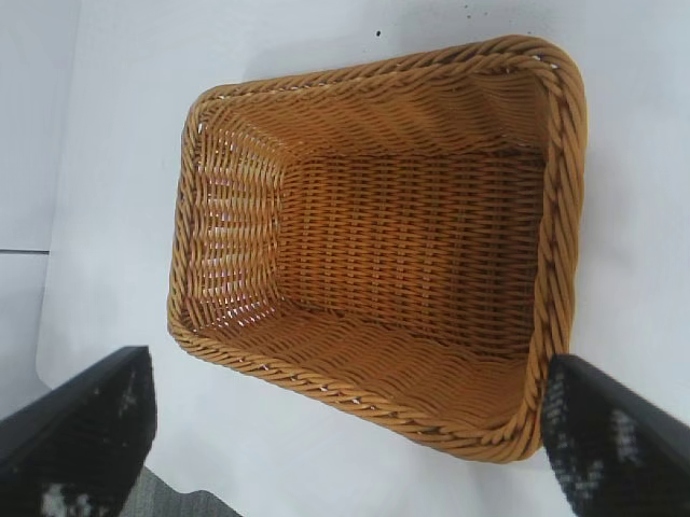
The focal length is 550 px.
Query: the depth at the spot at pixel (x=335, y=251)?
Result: 40.5 centimetres.
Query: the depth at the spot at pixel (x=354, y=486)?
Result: 38.6 centimetres.
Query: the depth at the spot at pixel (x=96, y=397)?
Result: 9.5 centimetres.
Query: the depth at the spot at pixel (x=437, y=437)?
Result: 25.2 centimetres.
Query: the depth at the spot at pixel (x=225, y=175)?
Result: 40.2 centimetres.
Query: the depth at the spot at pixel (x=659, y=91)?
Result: 28.7 centimetres.
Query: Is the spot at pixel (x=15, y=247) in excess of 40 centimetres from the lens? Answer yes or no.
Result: Yes.
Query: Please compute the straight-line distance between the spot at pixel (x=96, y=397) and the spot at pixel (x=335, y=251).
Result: 31.3 centimetres.
